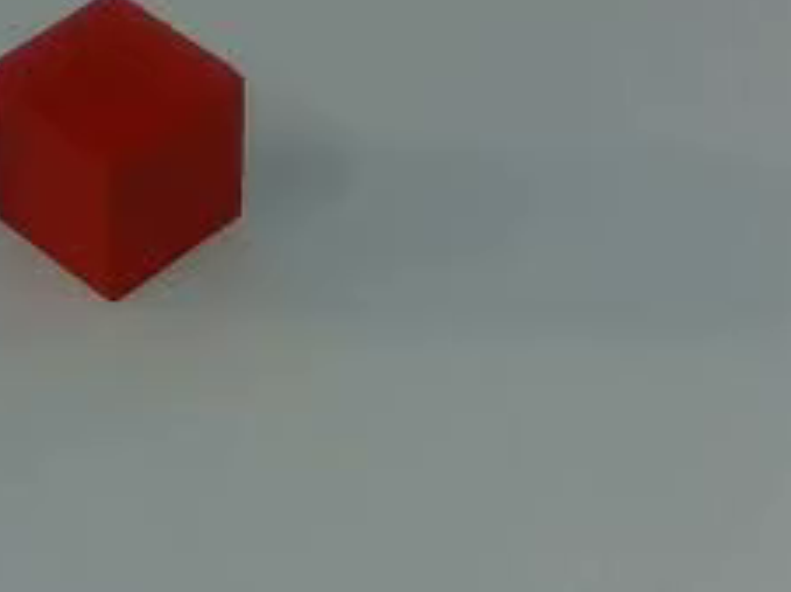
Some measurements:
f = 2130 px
(1) Please work out how wide the red cube is.
[a] 13.8 cm
[b] 7.3 cm
[c] 26.0 cm
[d] 49.2 cm
Solution: [b] 7.3 cm
(2) Depth reading at the red cube?
[a] 52.4 cm
[b] 95.9 cm
[c] 175.3 cm
Solution: [a] 52.4 cm
